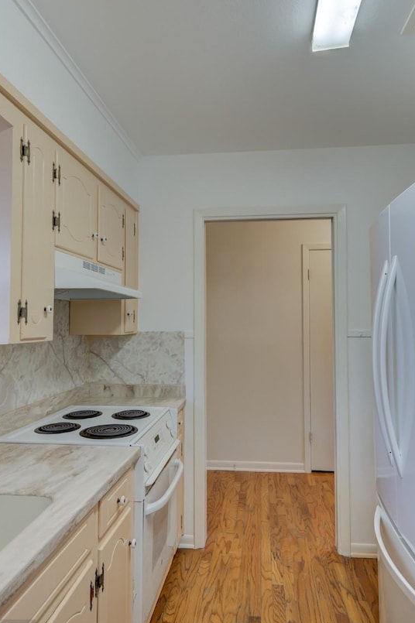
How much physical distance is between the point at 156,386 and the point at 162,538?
2.92 feet

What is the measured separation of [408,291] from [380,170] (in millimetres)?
1546

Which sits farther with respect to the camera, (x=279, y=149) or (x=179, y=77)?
(x=279, y=149)

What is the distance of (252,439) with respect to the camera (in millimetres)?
3681

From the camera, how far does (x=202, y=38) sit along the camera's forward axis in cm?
153

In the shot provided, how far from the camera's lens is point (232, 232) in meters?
3.72

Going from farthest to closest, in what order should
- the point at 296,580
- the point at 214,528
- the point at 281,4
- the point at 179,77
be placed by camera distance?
1. the point at 214,528
2. the point at 296,580
3. the point at 179,77
4. the point at 281,4

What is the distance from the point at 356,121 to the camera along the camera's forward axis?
7.00 feet

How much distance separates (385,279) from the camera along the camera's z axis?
1392 millimetres

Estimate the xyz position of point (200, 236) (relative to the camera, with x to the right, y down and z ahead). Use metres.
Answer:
(-0.05, -0.49, 2.55)

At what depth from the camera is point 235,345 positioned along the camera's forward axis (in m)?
3.72

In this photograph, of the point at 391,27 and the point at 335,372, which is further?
the point at 335,372

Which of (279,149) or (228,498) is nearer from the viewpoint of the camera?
(279,149)

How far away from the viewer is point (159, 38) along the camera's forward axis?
1529 mm

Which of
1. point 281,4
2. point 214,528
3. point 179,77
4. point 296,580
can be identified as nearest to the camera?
point 281,4

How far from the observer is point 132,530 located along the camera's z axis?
5.05 feet

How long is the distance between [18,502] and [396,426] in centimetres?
118

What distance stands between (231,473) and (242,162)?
8.82ft

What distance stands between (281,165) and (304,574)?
2432 mm

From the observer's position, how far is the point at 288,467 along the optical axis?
362 centimetres

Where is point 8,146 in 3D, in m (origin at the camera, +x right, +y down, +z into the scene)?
(-0.64, -0.53, 1.28)

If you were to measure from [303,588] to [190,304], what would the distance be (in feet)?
5.56

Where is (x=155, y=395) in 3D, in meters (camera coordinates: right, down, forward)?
(-0.33, 0.53, 2.54)
